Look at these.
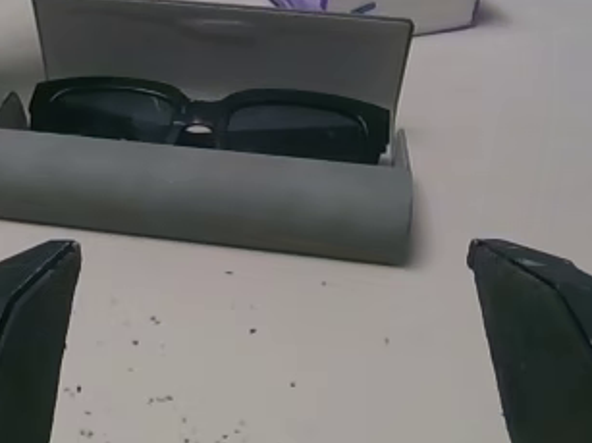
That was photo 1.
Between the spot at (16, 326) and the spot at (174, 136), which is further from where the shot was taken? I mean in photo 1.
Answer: spot at (174, 136)
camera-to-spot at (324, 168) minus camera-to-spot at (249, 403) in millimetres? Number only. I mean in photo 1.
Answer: 49
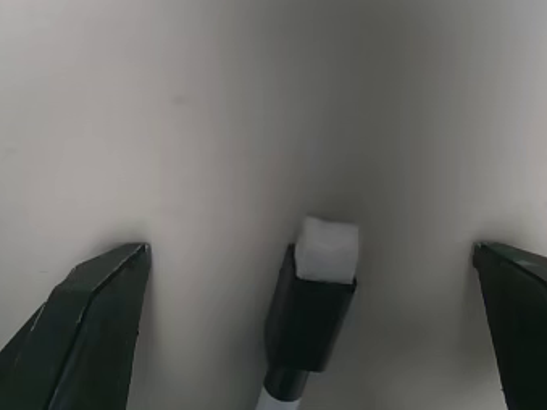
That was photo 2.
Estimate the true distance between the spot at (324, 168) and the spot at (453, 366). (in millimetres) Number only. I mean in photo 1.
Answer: 75
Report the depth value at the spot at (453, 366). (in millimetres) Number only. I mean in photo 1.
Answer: 230
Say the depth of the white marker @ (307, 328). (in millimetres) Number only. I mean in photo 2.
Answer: 120
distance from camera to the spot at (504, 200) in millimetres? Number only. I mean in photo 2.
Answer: 116
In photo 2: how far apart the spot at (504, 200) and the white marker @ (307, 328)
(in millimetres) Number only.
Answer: 43
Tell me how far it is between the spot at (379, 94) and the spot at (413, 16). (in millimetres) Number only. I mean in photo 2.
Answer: 13
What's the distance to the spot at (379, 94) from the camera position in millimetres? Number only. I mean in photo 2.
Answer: 104
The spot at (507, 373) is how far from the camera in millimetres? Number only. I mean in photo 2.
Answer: 111
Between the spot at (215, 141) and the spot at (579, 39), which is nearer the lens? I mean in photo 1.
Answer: spot at (215, 141)
